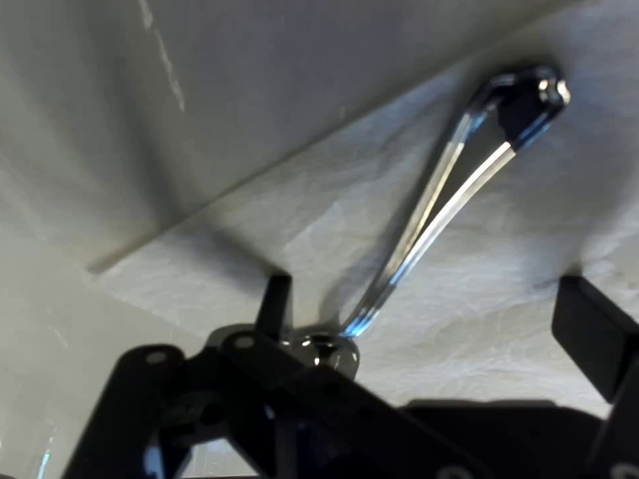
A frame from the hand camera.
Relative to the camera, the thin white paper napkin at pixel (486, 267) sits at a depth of 15.4 cm.
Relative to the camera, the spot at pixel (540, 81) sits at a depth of 9.9 cm.
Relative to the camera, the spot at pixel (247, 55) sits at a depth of 9.7 cm.
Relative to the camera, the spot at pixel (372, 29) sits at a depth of 9.2 cm.
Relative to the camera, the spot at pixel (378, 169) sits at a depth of 12.1 cm.
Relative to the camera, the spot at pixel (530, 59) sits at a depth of 9.7 cm.
